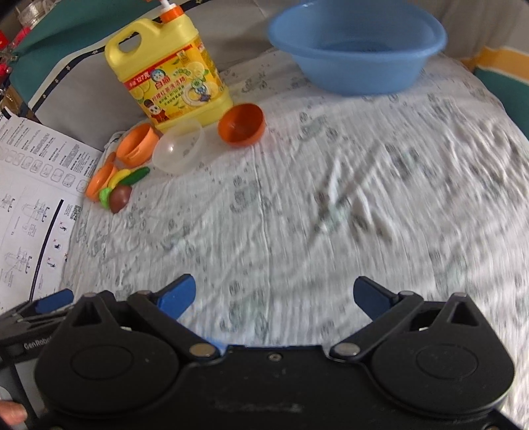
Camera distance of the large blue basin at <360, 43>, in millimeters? 369mm
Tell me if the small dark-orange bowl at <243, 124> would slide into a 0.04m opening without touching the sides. no
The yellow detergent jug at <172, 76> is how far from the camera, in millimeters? 306mm
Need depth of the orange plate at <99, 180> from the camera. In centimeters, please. 43.9cm
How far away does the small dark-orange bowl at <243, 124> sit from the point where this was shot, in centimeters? 33.2cm
